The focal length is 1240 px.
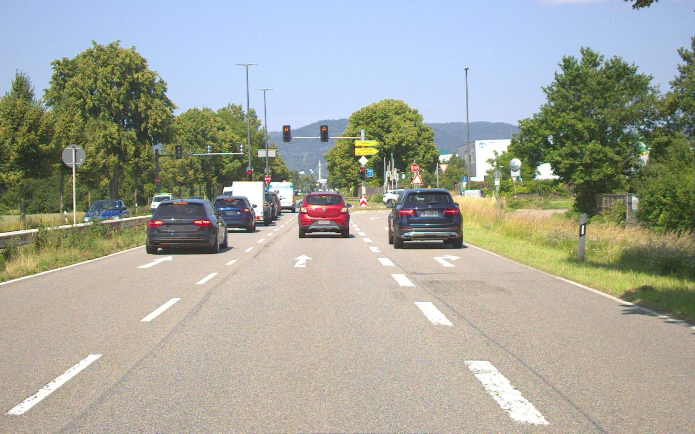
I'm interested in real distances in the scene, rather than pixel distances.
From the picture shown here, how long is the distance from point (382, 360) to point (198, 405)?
2.83 m

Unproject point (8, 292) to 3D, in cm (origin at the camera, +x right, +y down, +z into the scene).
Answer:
(-514, 121, 1894)

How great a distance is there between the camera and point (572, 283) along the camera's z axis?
20.6 metres

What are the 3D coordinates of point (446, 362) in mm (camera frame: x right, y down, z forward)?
(901, 1327, 11078)

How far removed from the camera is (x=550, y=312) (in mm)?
15709

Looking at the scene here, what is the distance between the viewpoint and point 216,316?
1515 centimetres

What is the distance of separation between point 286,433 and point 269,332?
5.60m

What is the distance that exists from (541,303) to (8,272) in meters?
9.81

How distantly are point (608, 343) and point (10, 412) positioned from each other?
6.35 m

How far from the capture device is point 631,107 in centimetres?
6394

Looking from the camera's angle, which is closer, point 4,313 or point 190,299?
point 4,313

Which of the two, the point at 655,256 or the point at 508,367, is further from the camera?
the point at 655,256

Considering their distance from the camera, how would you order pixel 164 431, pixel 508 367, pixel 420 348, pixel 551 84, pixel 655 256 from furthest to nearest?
pixel 551 84, pixel 655 256, pixel 420 348, pixel 508 367, pixel 164 431

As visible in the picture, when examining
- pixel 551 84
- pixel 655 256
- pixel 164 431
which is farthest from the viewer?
pixel 551 84

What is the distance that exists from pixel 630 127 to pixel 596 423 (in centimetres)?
5893

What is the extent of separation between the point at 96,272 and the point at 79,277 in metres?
1.27

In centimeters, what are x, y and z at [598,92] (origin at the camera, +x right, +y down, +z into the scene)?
(1331, -631, 6529)

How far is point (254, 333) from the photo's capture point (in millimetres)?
13318

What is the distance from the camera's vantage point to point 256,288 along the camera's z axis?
19.5m

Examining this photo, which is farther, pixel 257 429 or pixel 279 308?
pixel 279 308

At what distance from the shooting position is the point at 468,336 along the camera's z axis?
1317 cm

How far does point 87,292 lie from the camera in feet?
60.7

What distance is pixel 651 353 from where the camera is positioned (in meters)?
11.9
